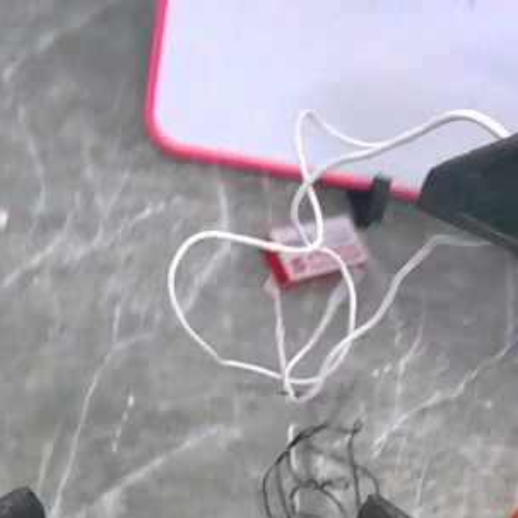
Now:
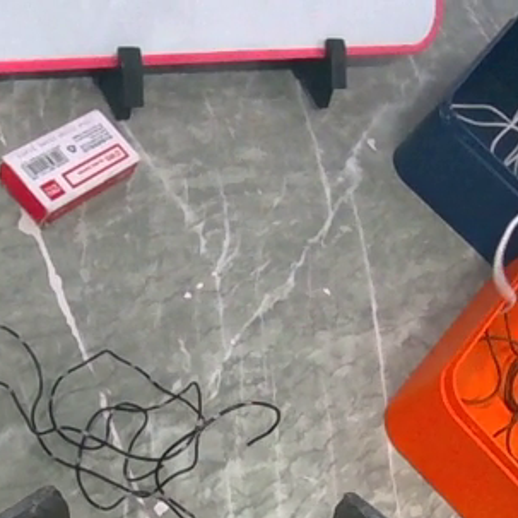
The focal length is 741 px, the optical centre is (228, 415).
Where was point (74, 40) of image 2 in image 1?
[343, 161]
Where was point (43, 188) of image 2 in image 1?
[291, 263]
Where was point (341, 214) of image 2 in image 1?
[517, 347]
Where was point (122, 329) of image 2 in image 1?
[320, 382]
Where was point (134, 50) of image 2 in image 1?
[385, 182]
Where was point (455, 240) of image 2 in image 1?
out of view
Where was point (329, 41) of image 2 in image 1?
out of view
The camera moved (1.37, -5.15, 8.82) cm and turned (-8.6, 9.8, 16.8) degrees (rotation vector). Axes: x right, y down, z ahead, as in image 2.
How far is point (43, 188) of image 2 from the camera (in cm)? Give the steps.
Same point in image 1: (291, 263)
Lens distortion: small
Without the rotation = (291, 263) rotated by (8.6, -9.8, -16.8) degrees = (100, 149)
Shift in x = 100 − 43 = 57 px
Pixels from centre = 100 − 228 = -128 px
Depth = (focal length × move right − pixels from centre × move ahead) ÷ shift = (741 × 1.37 − (-128) × 8.82) ÷ 57 = (1015.17 − (-1128.96)) ÷ 57 = 2144.13 ÷ 57 = 37.6 cm
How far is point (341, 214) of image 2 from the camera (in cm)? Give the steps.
Same point in image 1: (517, 347)
Lens distortion: small
Without the rotation = (517, 347) rotated by (8.6, -9.8, -16.8) degrees = (340, 178)
Shift in y = 178 − 214 = -36 px
Pixels from centre = 178 − 415 = -237 px
Depth = (focal length × move down − pixels from centre × move ahead) ÷ shift = (741 × (-5.15) − (-237) × 8.82) ÷ (-36) = (-3816.15 − (-2090.34)) ÷ (-36) = -1725.81 ÷ (-36) = 47.9 cm
